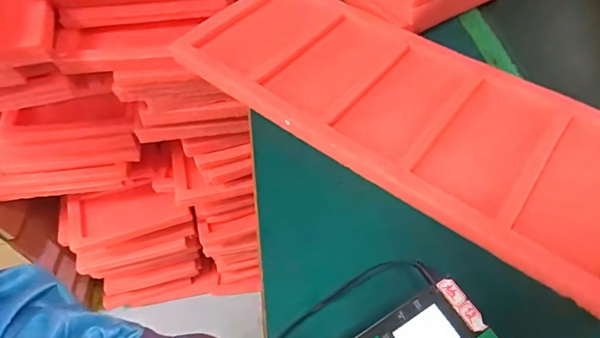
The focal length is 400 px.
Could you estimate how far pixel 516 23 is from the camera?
0.577 meters

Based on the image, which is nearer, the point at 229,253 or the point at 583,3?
the point at 583,3

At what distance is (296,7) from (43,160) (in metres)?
0.499

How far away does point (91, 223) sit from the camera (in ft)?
2.770

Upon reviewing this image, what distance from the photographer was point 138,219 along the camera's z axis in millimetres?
841

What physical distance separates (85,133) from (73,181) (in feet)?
0.307

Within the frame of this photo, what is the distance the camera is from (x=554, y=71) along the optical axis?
572 millimetres

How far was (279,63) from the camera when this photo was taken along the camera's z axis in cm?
50.0

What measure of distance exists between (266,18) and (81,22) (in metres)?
0.243

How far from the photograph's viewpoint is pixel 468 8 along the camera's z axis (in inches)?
22.10

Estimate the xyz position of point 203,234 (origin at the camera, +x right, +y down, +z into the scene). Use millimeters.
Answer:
(-204, 142, 904)

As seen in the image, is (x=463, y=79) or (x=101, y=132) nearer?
(x=463, y=79)

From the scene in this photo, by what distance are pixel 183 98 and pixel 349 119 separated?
0.277 metres

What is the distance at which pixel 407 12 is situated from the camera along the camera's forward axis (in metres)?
0.507

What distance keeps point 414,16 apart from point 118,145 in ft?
1.780

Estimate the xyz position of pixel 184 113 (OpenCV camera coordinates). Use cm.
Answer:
(-17.0, -8.3, 63.4)

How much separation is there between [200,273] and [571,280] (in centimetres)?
96.1

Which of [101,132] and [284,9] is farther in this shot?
[101,132]

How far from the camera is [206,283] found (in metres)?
1.134

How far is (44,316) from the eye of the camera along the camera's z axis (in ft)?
1.018

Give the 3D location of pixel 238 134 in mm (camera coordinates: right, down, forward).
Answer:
(-99, -58, 698)

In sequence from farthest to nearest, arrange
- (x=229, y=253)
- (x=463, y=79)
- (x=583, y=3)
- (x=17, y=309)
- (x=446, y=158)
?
1. (x=229, y=253)
2. (x=583, y=3)
3. (x=463, y=79)
4. (x=446, y=158)
5. (x=17, y=309)

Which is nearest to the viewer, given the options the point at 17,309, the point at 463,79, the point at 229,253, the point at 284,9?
the point at 17,309
